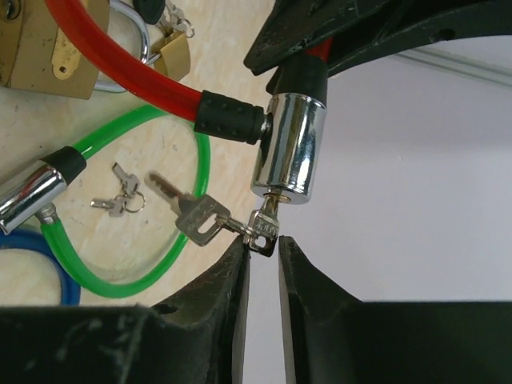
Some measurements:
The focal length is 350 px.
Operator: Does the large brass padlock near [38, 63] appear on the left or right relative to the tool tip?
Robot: left
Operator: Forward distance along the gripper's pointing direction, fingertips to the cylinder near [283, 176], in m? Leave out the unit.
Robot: 0.007
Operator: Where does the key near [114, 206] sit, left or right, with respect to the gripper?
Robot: left
